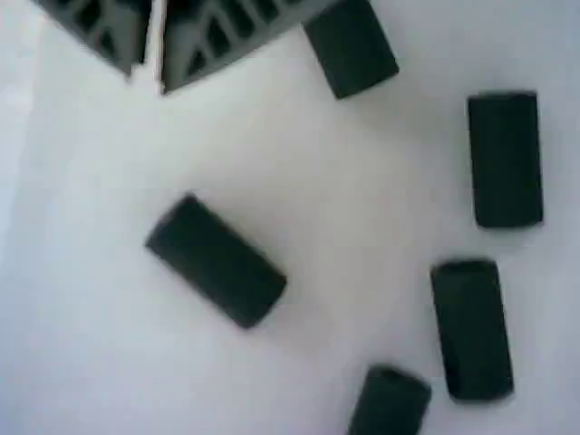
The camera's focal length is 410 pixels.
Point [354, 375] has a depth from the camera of 23.5 cm.
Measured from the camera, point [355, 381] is 23.5 cm away.
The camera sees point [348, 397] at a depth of 23.3 cm.
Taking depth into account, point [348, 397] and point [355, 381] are 1.0 cm apart.
